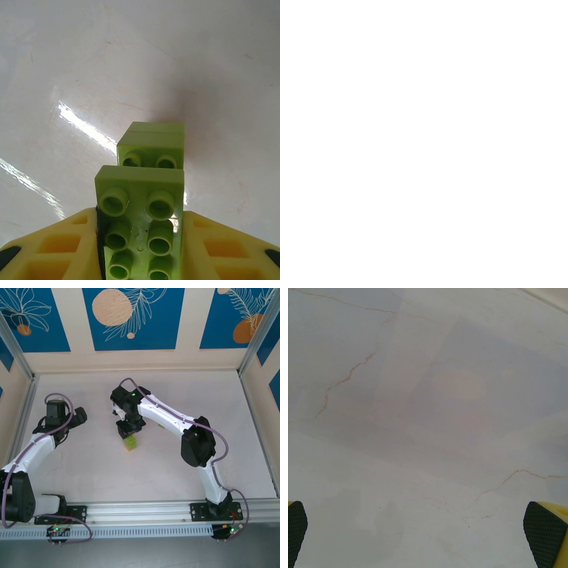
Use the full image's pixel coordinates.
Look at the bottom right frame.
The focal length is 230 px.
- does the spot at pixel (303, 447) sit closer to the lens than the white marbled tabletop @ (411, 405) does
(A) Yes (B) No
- A
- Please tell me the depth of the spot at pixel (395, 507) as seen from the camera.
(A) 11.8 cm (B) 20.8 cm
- B
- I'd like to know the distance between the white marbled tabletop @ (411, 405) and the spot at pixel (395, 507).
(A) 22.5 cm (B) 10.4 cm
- B
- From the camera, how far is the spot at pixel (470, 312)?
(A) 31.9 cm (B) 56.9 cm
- A
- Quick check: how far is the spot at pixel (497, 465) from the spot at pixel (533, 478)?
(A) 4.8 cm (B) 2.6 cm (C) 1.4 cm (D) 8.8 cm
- A
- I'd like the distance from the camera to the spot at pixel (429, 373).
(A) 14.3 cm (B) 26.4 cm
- B
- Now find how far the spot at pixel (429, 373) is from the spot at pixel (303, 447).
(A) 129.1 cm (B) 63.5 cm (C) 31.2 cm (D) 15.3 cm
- D
